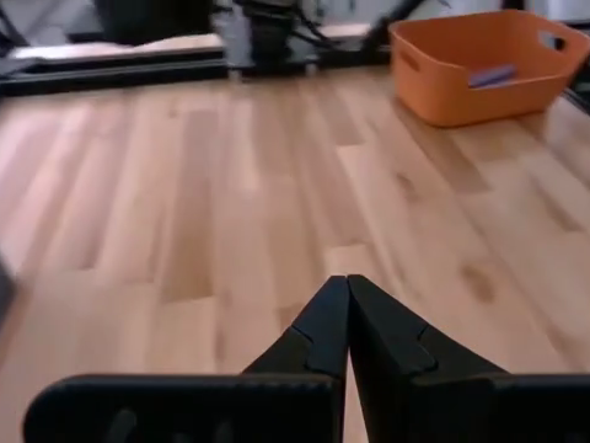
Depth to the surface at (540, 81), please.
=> The depth is 16.9 in.
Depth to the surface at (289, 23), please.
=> The depth is 21.1 in.
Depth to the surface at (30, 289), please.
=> The depth is 12.2 in.
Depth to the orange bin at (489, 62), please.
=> The depth is 21.3 in.
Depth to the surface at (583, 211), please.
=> The depth is 13.5 in.
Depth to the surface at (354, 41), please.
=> The depth is 23.3 in.
